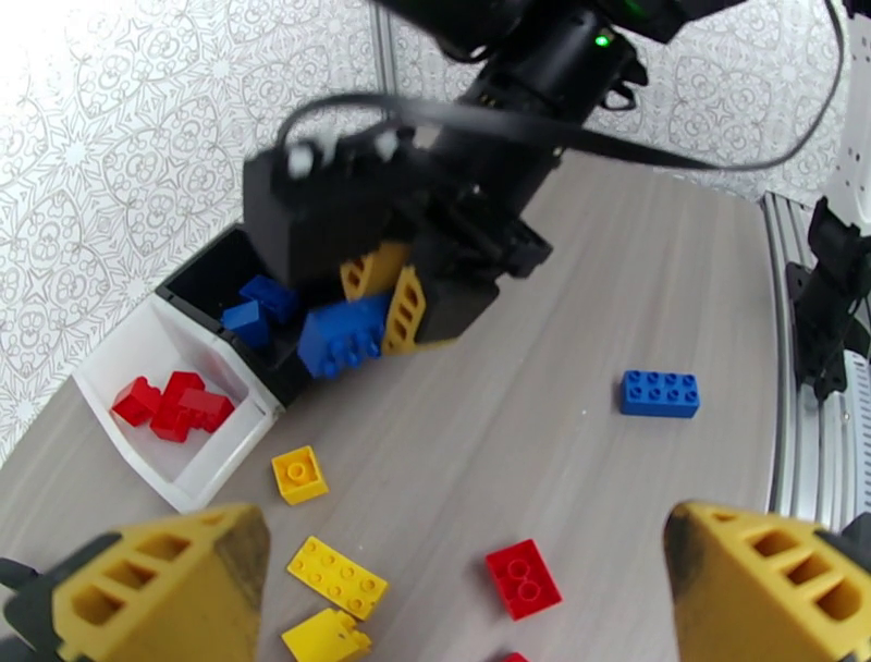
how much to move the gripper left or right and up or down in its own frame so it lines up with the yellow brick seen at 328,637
Left by 7.7 centimetres and down by 17.3 centimetres
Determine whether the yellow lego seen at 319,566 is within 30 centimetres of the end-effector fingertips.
Yes
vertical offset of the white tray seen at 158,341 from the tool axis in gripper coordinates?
Down by 10.7 centimetres
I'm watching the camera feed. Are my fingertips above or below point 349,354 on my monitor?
Below
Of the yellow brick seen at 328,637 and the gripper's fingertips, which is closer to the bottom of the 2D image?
The yellow brick seen at 328,637
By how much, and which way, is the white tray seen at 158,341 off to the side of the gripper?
Left by 29.4 centimetres
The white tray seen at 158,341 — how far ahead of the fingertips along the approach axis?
Around 26.0 centimetres
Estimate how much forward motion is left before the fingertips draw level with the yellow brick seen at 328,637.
Around 3.6 centimetres
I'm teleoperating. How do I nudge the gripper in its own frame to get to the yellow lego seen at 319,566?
Left by 9.3 centimetres, down by 17.9 centimetres and forward by 9.2 centimetres
